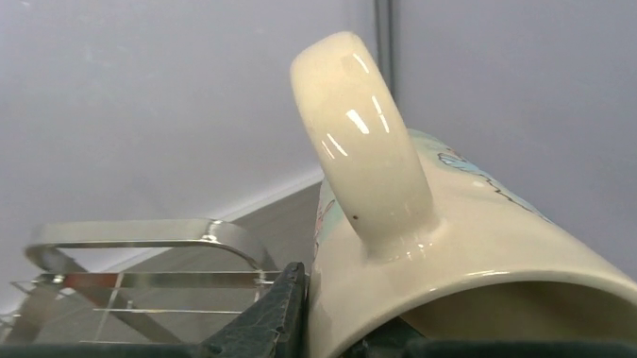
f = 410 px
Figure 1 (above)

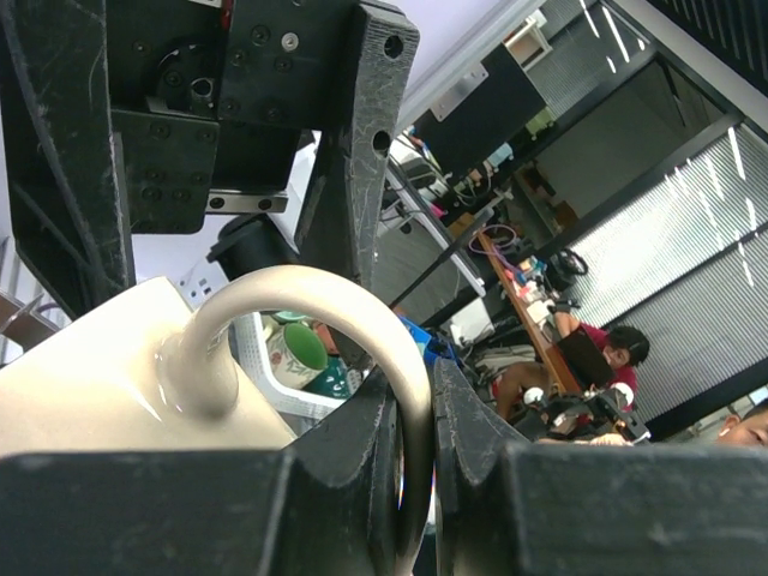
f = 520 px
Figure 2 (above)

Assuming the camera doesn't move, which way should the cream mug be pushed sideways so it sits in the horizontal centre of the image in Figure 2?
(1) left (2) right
(2) right
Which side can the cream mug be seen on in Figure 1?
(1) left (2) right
(2) right
